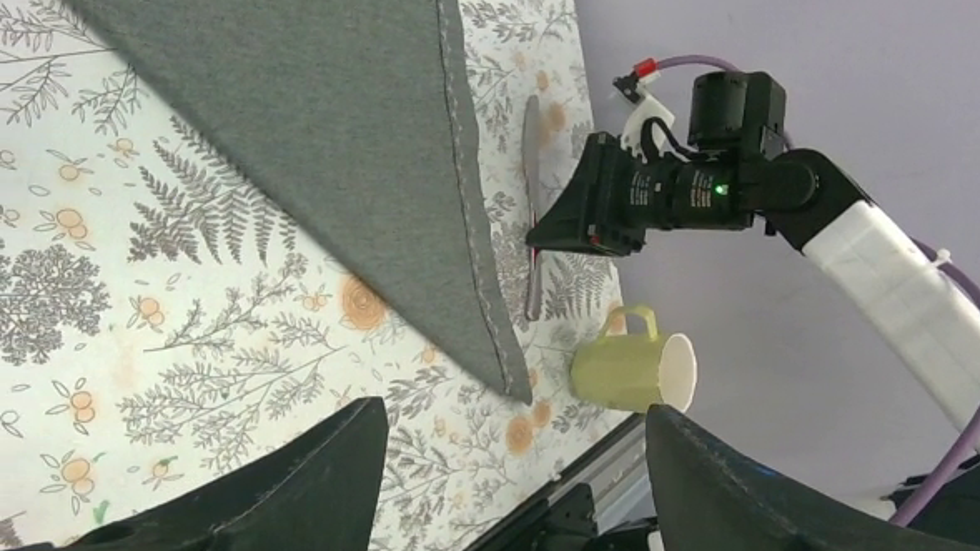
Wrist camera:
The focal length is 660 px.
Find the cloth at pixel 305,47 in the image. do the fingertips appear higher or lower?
In the image, the fingertips appear lower than the cloth at pixel 305,47.
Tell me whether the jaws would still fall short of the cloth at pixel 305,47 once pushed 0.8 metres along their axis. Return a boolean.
False
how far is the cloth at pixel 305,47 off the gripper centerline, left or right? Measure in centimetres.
Best guess: 14.9 centimetres to the left.
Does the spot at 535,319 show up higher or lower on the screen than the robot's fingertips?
In the image, the spot at 535,319 appears higher than the robot's fingertips.
